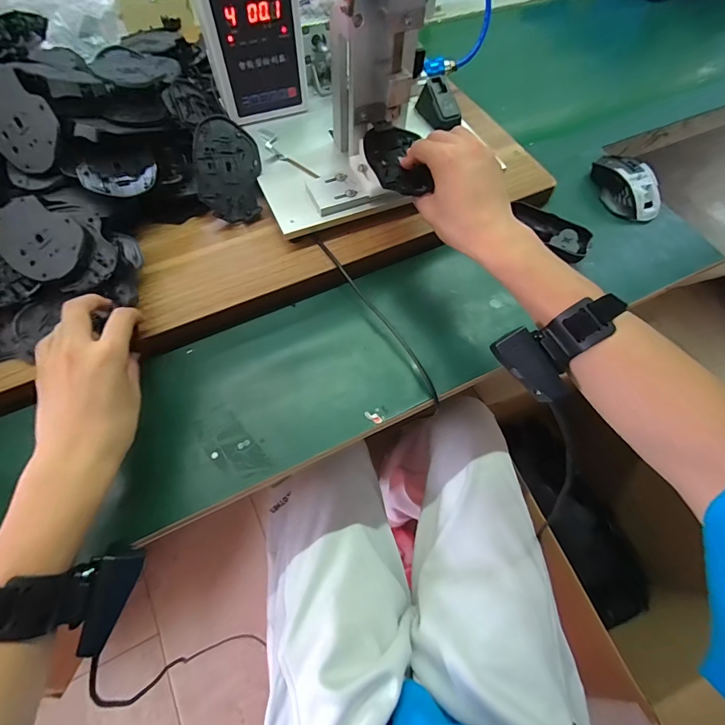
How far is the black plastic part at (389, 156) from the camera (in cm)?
42.4
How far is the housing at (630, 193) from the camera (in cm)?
53.5
